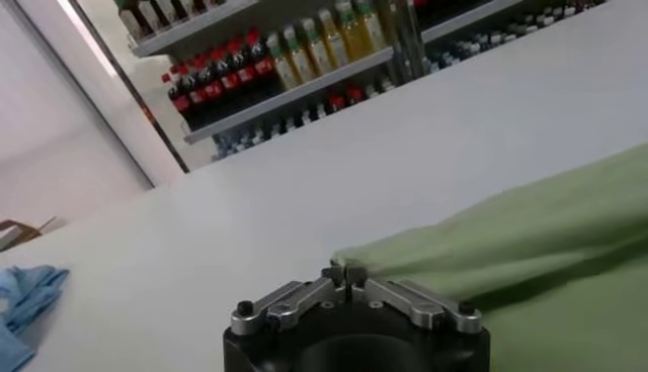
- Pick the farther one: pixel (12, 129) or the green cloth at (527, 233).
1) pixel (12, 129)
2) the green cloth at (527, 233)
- 1
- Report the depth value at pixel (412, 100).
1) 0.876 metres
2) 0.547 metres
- 2
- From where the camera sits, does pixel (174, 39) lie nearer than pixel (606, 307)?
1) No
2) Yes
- 1
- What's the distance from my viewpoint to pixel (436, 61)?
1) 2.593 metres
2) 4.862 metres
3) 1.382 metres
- 3
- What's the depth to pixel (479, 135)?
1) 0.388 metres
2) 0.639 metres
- 1
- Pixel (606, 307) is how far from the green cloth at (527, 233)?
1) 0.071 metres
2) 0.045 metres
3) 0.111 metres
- 1
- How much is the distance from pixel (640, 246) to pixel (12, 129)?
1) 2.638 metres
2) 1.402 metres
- 1
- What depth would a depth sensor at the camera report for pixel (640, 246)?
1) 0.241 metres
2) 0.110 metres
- 1
